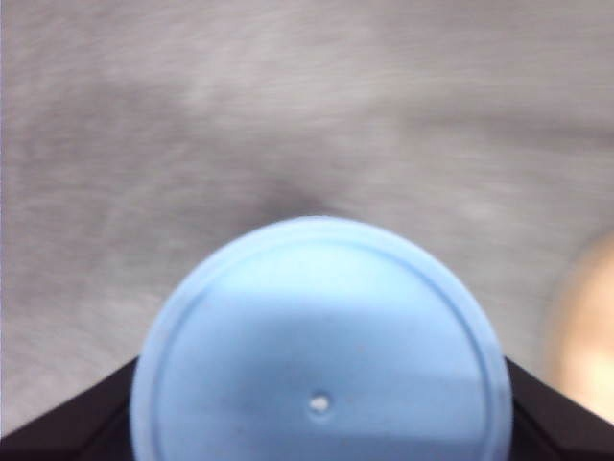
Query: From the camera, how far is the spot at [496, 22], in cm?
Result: I'd say 23.8 centimetres.
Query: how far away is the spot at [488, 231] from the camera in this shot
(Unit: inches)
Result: It's roughly 9.1 inches from the lens.
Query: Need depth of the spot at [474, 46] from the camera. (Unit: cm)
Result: The camera is 23.5 centimetres from the spot at [474, 46].
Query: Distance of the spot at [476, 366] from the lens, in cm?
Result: Around 6.8 centimetres.
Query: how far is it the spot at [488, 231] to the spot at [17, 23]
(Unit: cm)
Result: They're about 24.2 centimetres apart.
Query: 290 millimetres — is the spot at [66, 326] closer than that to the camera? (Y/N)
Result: Y
